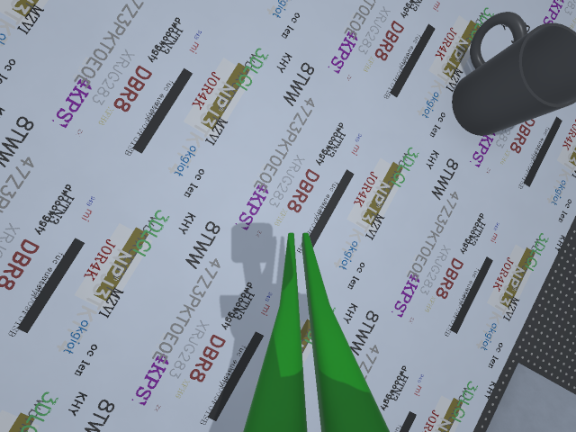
Distance (the point at (298, 221), the mug at (504, 81)): 24.8 centimetres
range to the mug at (504, 81): 23.0 centimetres
the point at (399, 53) to the point at (509, 272) dist: 30.9 centimetres
farther object (the point at (213, 237) | the point at (509, 272)): the point at (509, 272)
line length the point at (535, 72) to the point at (520, 292): 26.5 centimetres
distance from camera to the point at (466, 351): 29.0 centimetres
estimated depth of the point at (520, 292): 30.0 centimetres
